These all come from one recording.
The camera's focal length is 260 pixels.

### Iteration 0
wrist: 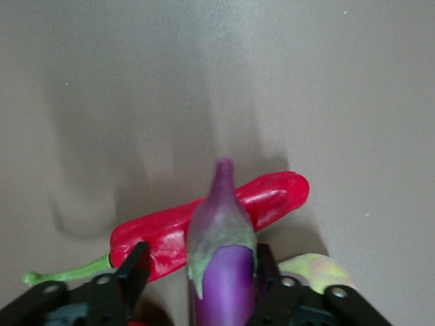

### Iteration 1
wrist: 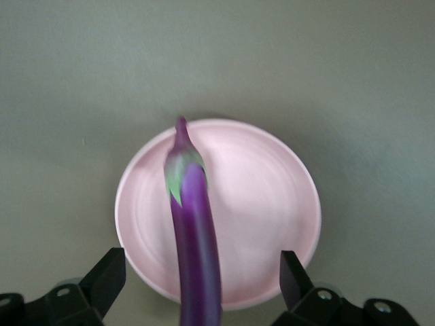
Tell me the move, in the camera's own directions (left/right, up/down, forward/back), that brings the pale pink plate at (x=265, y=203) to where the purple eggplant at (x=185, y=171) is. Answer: left 0.075m, then up 0.033m, then back 0.047m
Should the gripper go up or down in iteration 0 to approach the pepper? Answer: up
